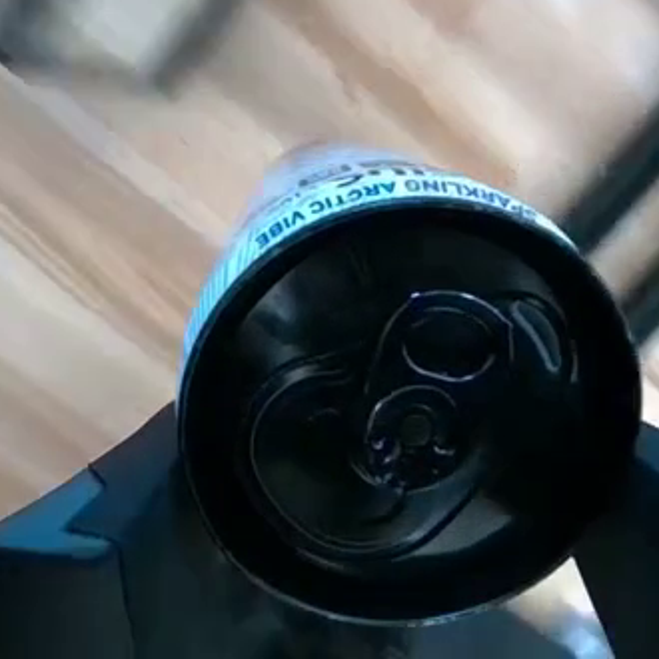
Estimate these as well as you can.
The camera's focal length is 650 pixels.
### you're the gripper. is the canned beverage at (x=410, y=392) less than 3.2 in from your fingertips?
Yes

